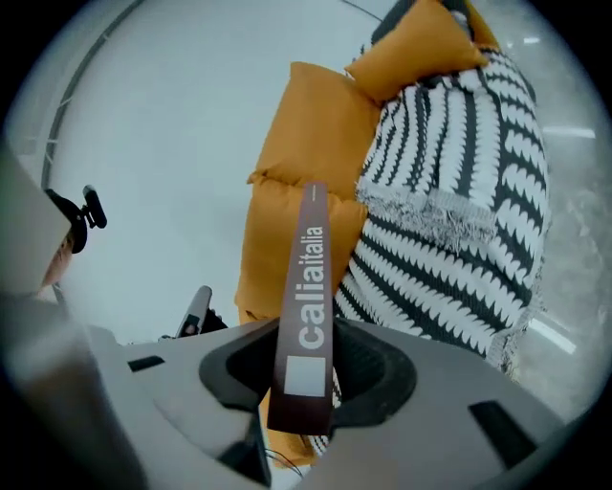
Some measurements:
I want the one farther from the camera, the point at (x=426, y=300) or the point at (x=388, y=153).

the point at (x=388, y=153)

I want the one farther from the camera, the point at (x=224, y=275) or the point at (x=373, y=318).

the point at (x=224, y=275)

I want the one farther from the camera, the point at (x=366, y=186) or the point at (x=236, y=274).

the point at (x=236, y=274)

Report the depth value at the point at (x=254, y=205). Give it in inches.

approximately 16.6 in

